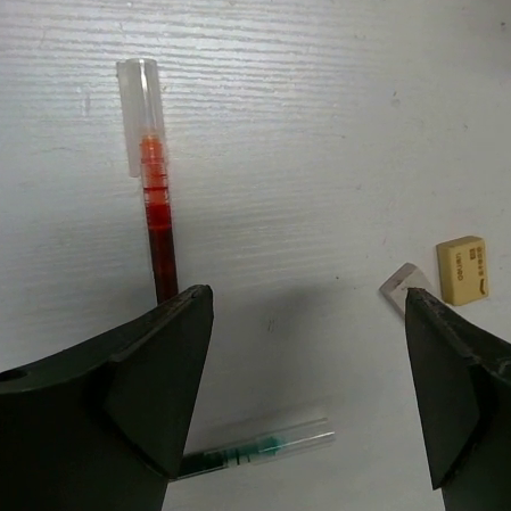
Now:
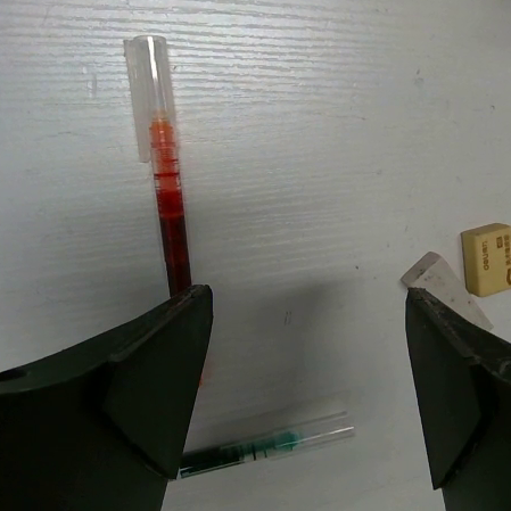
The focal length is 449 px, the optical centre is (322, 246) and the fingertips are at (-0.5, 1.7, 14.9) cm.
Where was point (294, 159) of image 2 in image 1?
[277, 175]
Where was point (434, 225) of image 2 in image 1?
[410, 238]
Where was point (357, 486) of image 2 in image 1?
[338, 491]
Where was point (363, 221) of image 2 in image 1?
[343, 233]
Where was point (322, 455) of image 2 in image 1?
[303, 461]
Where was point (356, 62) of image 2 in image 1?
[337, 84]
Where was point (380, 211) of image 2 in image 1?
[360, 224]
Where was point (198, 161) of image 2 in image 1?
[186, 176]
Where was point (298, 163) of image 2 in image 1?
[281, 178]
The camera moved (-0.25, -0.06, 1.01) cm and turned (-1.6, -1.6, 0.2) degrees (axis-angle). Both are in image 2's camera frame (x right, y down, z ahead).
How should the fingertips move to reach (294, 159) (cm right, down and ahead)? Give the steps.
Same point in image 1: (277, 175)
Lens distortion: small
Corrected for the turn = (277, 175) rotated by (1.6, 1.6, -0.2) degrees = (289, 162)
Parallax in x = 289 - 294 = -5 px, too small to triangulate
Estimated depth ≈ 19.0 cm
Right of the camera = (x - centre x) * depth / focal length = (294 - 322) * 19.0 / 449 = -1.2 cm
Down from the camera = (y - centre y) * depth / focal length = (159 - 246) * 19.0 / 449 = -3.7 cm
From the fingertips = (right, down, depth) - fingertips = (-1.2, -3.7, 19.0) - (-0.5, 1.7, 14.9) = (-0.7, -5.4, 4.1) cm
Between the fingers? no
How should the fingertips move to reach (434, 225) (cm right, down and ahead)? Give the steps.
Same point in image 1: (410, 238)
Lens distortion: small, but the parallax is too slight for a reliable depth
Estimated depth ≈ 21.7 cm
Right of the camera = (x - centre x) * depth / focal length = (434 - 322) * 21.7 / 449 = 5.4 cm
Down from the camera = (y - centre y) * depth / focal length = (225 - 246) * 21.7 / 449 = -1.0 cm
From the fingertips = (right, down, depth) - fingertips = (5.4, -1.0, 21.7) - (-0.5, 1.7, 14.9) = (5.9, -2.7, 6.8) cm
Between the fingers? no
